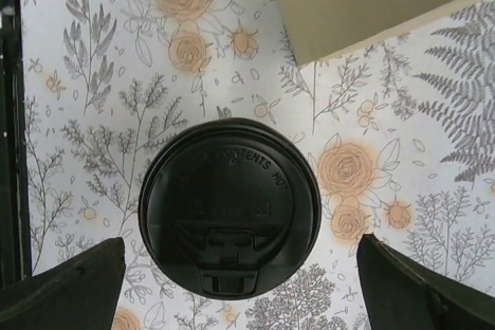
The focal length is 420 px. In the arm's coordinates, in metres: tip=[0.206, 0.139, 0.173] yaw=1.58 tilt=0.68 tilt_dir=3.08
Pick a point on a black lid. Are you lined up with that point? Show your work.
Black lid: at (228, 206)
Going straight down, the gripper lands at: (237, 218)
Gap right in the image: about -0.004 m
Gap up in the image: about 0.005 m
Image right, in the arm's axes = (cos(yaw), sin(yaw)) = (cos(1.58), sin(1.58)) = (-0.009, 1.000)
Image up, in the arm's axes = (-sin(yaw), cos(yaw)) = (-1.000, -0.009)
Move = gap right * image right + gap up * image up = -0.004 * (-0.009, 1.000) + 0.005 * (-1.000, -0.009) = (-0.005, -0.004) m
Target = tip + move = (0.206, 0.139) + (-0.005, -0.004) = (0.201, 0.135) m
Distance to move = sqrt((-0.005)^2 + (-0.004)^2) = 0.006 m
Lined up (within 0.02 m)? 0.006 < 0.02, so yes
